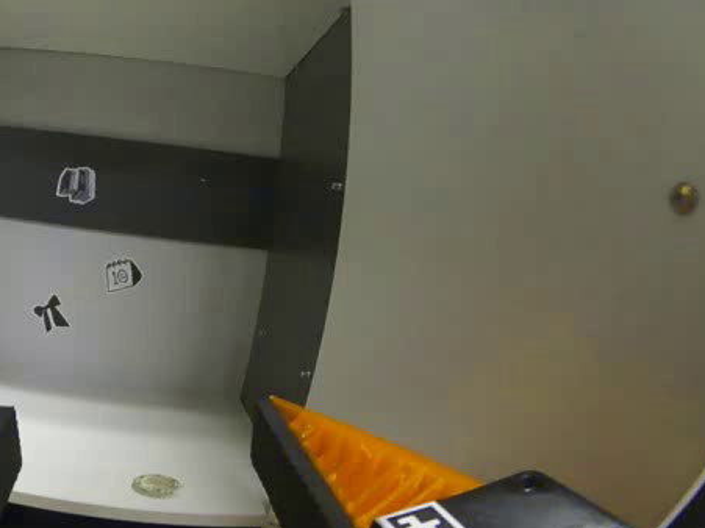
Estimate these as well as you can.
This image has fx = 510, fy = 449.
Give me the range from the camera to the point at x=169, y=110. (Unit: millimetres) Leave out the unit. 478
Depth of the cabinet shelf at x=124, y=456 from the viewer, in millimetres? Leave out the unit. It may not be in the frame, in which case answer n/a. 355
